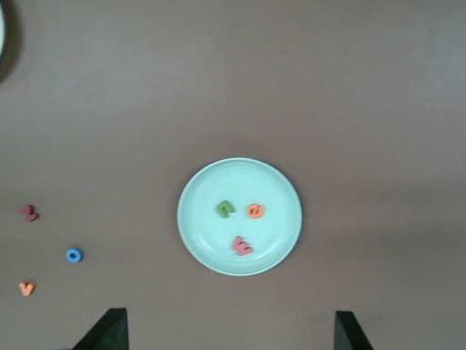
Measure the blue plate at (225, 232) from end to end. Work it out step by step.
Real size ~ 20.2 cm
Opposite edges: (177, 216), (302, 216)
Size in the image = 302 - 177 = 125 px
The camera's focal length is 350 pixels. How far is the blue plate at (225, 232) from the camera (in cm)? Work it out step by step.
Distance = focal length * real size / size in the image = 350 * 20.2 / 125 = 56.6 cm
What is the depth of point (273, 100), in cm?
55.2
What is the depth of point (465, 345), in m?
0.636
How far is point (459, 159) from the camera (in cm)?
56.4
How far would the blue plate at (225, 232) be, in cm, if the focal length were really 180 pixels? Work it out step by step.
Distance = focal length * real size / size in the image = 180 * 20.2 / 125 = 29.1 cm
